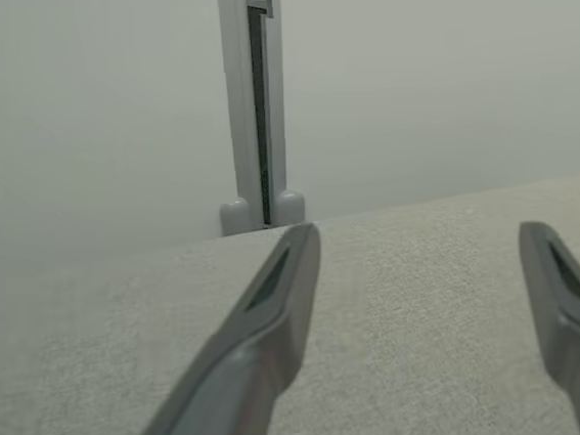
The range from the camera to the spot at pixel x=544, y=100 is 30 in.
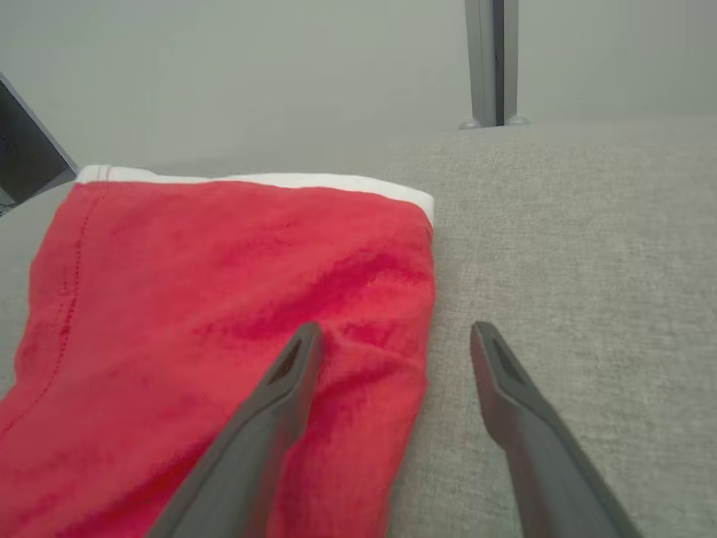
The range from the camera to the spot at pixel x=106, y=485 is 4 in.
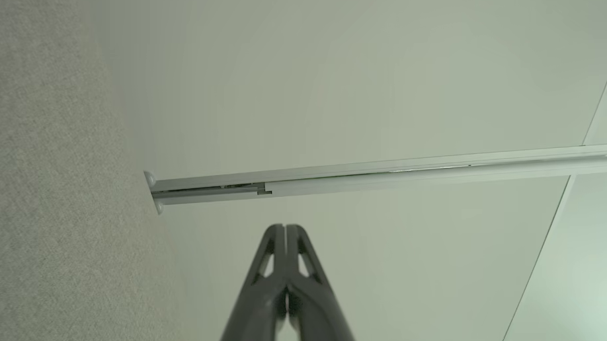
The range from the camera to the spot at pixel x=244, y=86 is 26 in.
